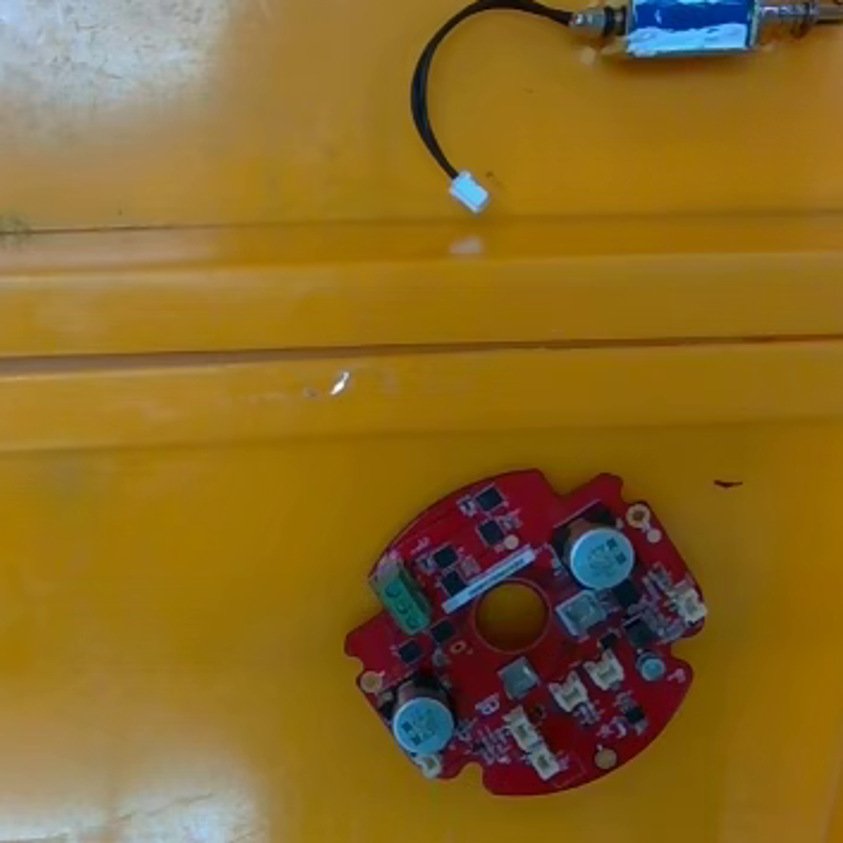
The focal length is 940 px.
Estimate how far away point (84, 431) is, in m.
0.177
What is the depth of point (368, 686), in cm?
26.1
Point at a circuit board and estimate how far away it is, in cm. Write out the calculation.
Position in the image: (602, 667)
Edges: (381, 720), (674, 549)
Size in the image = sqrt((674 - 381)**2 + (720 - 549)**2) = 339 px
Physical size ~ 9.0 cm
Distance from the camera = focal length * physical size / size in the image = 940 * 9.0 / 339 = 25.0 cm
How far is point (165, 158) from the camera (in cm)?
22.0
